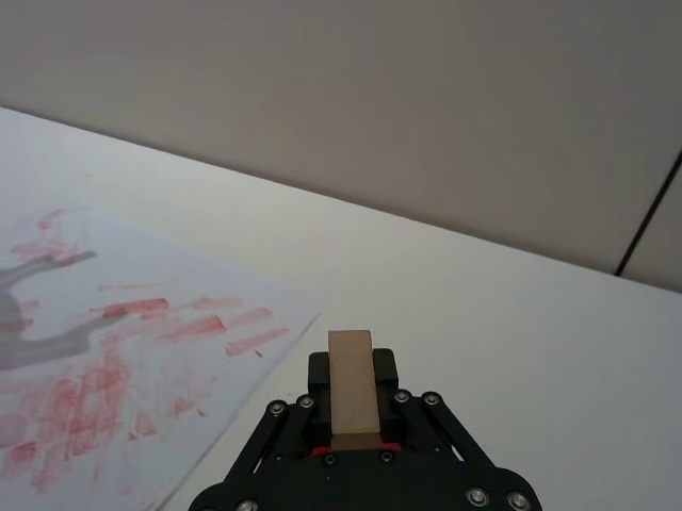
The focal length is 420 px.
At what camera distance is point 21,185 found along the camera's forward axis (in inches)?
16.22

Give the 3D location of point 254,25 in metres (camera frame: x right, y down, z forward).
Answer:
(-0.085, -0.221, 0.397)

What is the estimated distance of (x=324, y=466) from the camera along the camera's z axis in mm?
107

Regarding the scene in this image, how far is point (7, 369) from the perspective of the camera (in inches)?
9.43

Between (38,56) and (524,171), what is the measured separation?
59.1 cm

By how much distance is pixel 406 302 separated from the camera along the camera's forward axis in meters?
0.302

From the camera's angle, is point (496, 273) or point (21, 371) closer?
point (21, 371)

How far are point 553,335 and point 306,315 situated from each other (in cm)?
17.0

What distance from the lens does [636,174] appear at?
13.03 inches

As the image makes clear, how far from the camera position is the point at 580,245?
37.2cm

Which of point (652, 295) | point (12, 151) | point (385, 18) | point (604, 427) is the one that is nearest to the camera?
point (604, 427)

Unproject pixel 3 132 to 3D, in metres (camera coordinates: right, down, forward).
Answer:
(-0.426, -0.155, 0.520)

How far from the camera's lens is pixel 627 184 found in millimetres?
337

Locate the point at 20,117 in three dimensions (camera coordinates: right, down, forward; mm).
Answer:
(-444, -191, 571)

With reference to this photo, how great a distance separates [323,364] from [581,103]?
0.992ft

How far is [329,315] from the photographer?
28.8 cm

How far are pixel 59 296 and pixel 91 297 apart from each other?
22 millimetres

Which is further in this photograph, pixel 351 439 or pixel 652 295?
pixel 652 295

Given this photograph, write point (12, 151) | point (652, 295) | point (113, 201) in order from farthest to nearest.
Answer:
point (12, 151) > point (113, 201) > point (652, 295)

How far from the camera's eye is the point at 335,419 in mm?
142

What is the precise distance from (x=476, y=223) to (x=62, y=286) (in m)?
0.348

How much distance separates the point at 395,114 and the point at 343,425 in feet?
1.018

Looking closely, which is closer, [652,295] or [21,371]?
[21,371]
